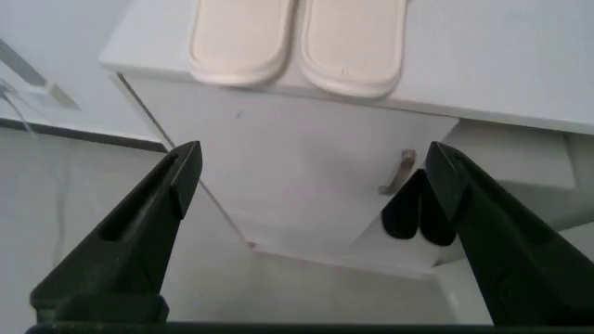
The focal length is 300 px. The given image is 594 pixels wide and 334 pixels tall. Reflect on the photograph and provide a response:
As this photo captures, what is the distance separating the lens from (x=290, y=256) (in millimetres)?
807

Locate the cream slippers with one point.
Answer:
(351, 44)

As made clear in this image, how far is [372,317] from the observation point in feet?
2.458

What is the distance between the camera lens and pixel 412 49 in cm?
25.1

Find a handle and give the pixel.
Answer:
(399, 173)

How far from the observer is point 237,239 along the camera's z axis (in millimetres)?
838

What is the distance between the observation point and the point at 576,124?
222 mm
